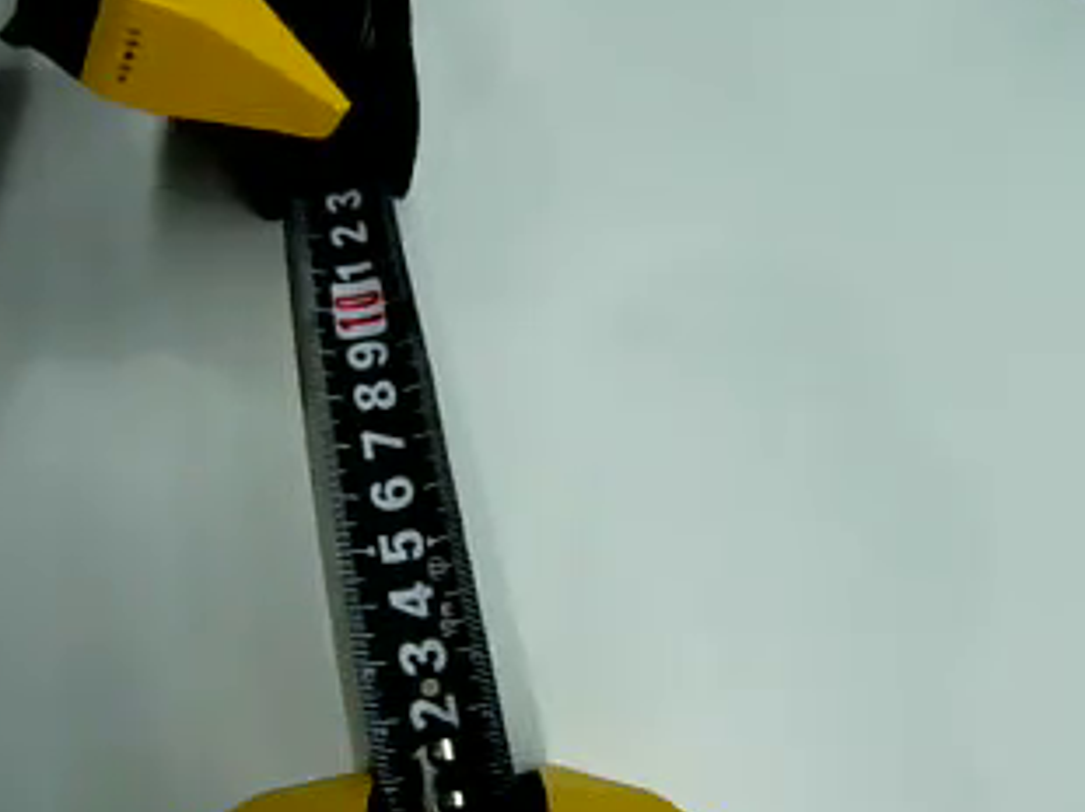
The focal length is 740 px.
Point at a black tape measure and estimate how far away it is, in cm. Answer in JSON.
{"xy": [397, 554], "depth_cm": 11.8}
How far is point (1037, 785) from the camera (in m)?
0.115
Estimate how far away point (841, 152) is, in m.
0.176
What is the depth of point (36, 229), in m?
0.171
